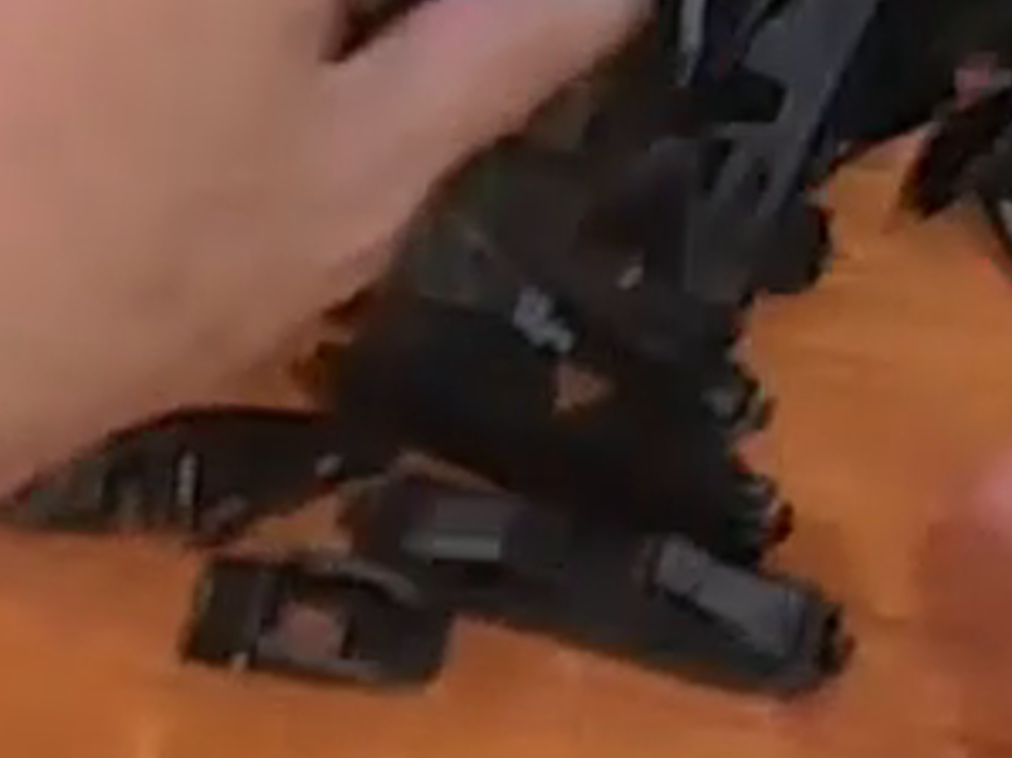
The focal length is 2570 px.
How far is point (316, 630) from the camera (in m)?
0.405
